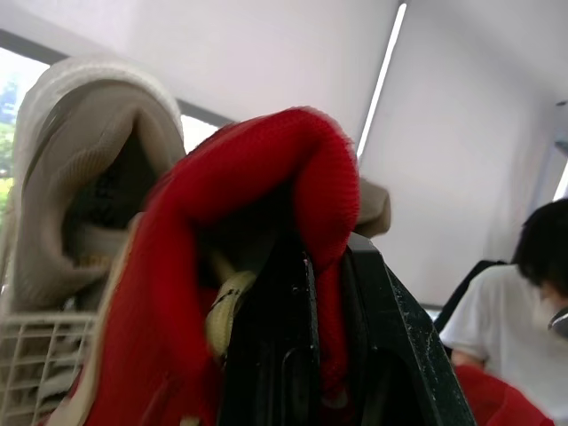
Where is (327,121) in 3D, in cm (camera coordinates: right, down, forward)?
(0.8, -1.8, 7.0)

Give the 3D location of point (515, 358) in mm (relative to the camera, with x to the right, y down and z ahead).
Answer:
(580, 369, 883)

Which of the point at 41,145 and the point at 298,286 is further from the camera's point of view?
the point at 41,145

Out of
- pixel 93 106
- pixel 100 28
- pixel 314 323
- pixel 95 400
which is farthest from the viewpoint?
pixel 100 28

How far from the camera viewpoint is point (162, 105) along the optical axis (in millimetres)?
170

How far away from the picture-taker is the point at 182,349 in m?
0.07

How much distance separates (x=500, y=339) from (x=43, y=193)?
1.06 metres

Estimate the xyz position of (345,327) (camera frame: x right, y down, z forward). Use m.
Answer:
(0.011, 0.022, 0.068)

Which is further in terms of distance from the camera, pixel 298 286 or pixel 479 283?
pixel 479 283

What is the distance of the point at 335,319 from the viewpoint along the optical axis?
68 mm

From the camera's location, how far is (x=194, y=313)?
0.07m

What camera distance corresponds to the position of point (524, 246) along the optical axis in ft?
2.70

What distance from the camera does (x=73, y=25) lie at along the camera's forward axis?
67.2 cm

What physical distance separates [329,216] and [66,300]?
0.17 m

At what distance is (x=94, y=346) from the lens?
9.1cm

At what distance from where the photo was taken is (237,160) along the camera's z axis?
7.1 cm

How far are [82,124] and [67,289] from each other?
0.262 feet

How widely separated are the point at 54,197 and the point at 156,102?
64 mm

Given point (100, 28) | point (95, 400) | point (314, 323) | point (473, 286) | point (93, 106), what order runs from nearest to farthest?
point (314, 323) → point (95, 400) → point (93, 106) → point (100, 28) → point (473, 286)

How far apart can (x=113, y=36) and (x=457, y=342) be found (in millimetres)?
1084

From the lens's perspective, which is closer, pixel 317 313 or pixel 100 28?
pixel 317 313

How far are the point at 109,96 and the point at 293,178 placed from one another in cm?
12.1

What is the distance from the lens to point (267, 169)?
71 mm
